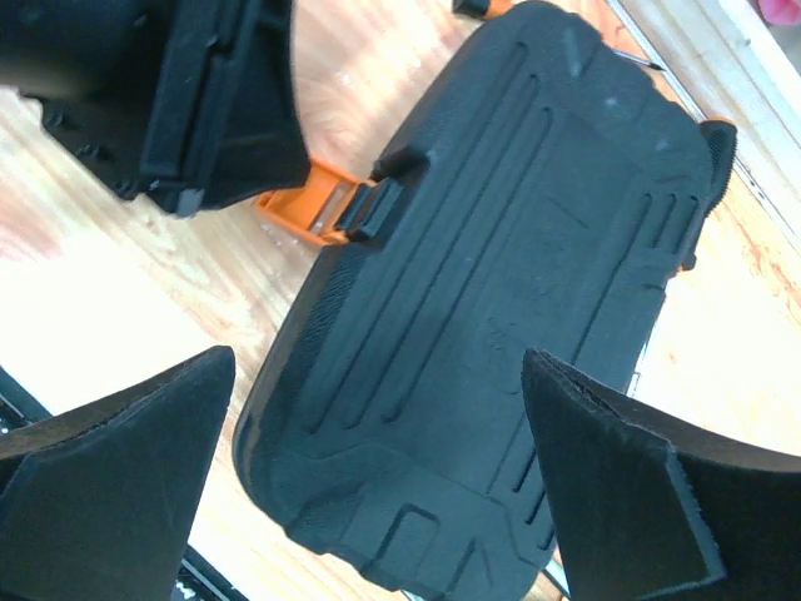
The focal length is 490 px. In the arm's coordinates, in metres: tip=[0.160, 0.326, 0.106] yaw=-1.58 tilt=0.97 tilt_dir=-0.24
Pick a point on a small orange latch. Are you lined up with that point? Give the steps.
Small orange latch: at (309, 209)
Going straight down, the gripper lands at: (357, 357)
Gap right in the image ≈ -0.009 m
Gap up in the image ≈ 0.066 m
Image right, in the arm's axes = (cos(yaw), sin(yaw)) = (cos(-1.58), sin(-1.58)) = (-0.009, -1.000)
Image up, in the arm's axes = (-sin(yaw), cos(yaw)) = (1.000, -0.009)
Move = gap right * image right + gap up * image up = -0.009 * (-0.009, -1.000) + 0.066 * (1.000, -0.009) = (0.066, 0.008) m
New position = tip + move = (0.160, 0.326) + (0.066, 0.008) = (0.226, 0.334) m
Length of the move = sqrt(0.066^2 + 0.008^2) = 0.066 m
Lined up (within 0.02 m)? 0.066 >= 0.02, so no
